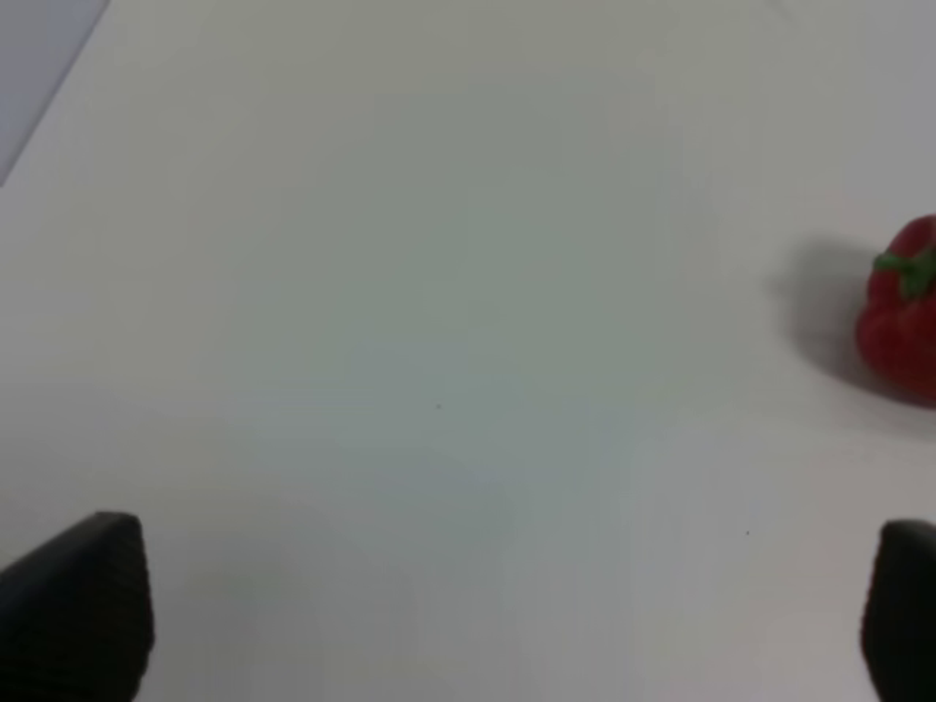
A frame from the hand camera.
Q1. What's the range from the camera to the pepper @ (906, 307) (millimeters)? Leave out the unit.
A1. 374

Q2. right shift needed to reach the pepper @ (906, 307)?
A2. yes

